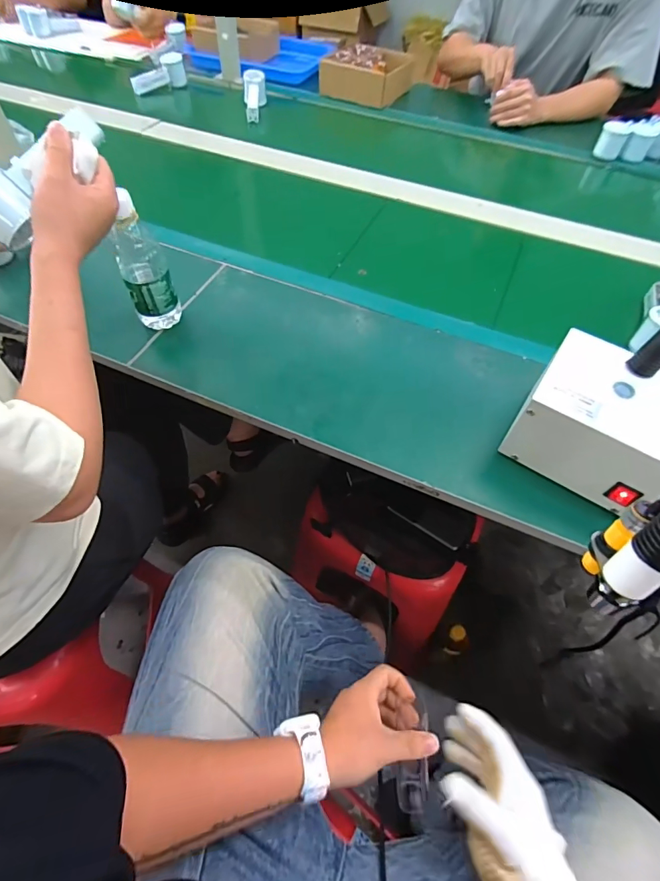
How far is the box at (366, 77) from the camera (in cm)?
116.0
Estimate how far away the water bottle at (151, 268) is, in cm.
56.5
